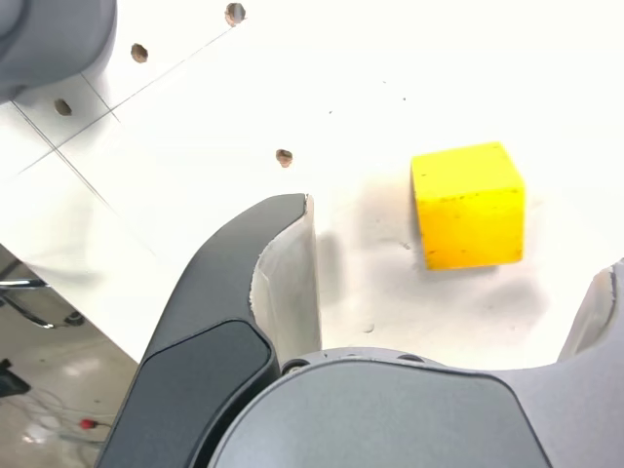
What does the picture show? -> A gripper with open fingers is over a white surface with small holes, with a yellow block between the fingers and a floor visible at the lower left.
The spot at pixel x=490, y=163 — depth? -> 163 millimetres
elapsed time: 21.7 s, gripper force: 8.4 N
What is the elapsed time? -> The elapsed time is 21.7 s.
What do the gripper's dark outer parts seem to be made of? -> Plastic or coated metal
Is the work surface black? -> No, it's white.
